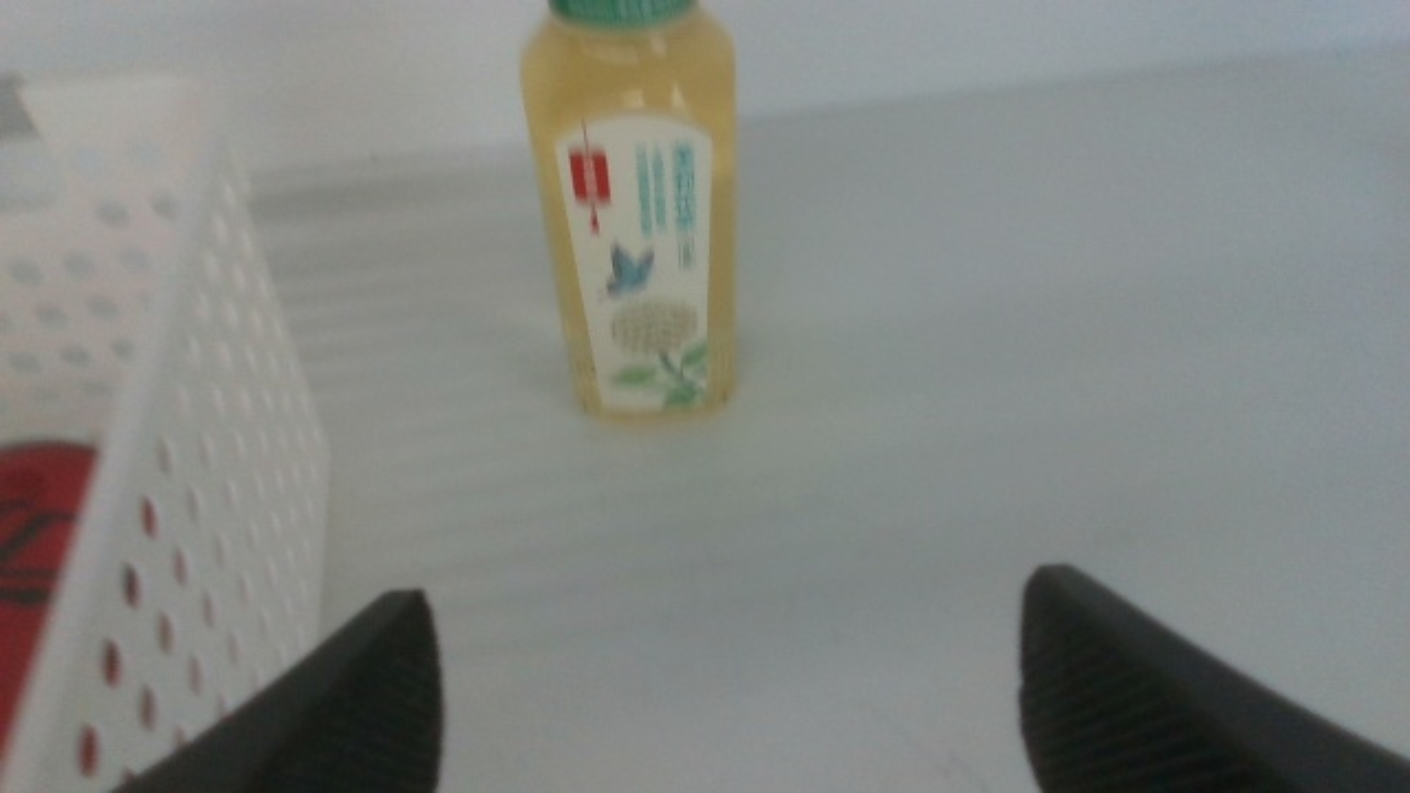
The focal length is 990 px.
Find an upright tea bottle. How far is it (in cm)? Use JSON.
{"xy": [633, 210], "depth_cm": 27.9}
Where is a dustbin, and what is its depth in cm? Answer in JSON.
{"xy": [153, 441], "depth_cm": 18.4}
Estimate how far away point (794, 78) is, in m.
0.504
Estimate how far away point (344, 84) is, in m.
0.467
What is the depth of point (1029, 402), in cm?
36.3
